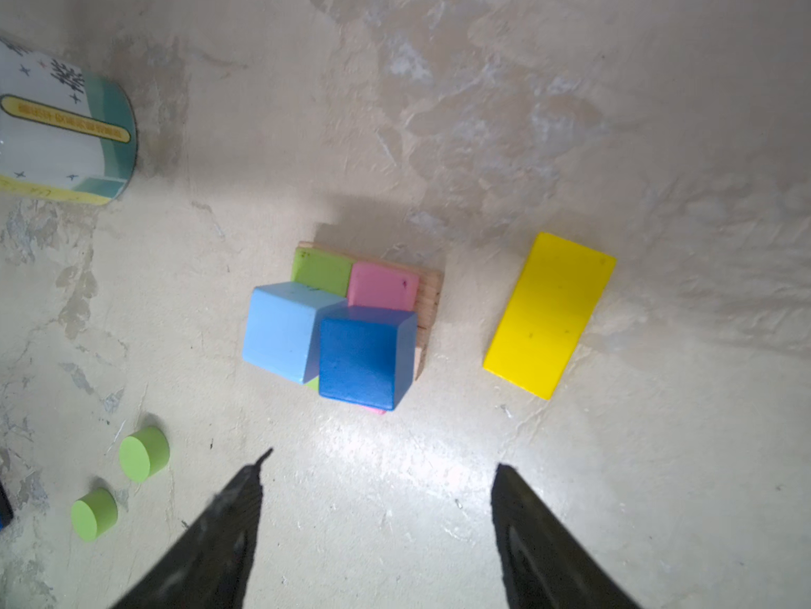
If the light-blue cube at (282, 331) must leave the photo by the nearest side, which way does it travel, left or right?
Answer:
Left.
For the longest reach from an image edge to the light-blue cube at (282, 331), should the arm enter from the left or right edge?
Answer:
Right.
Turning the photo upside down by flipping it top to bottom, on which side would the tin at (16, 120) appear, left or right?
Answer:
Left.
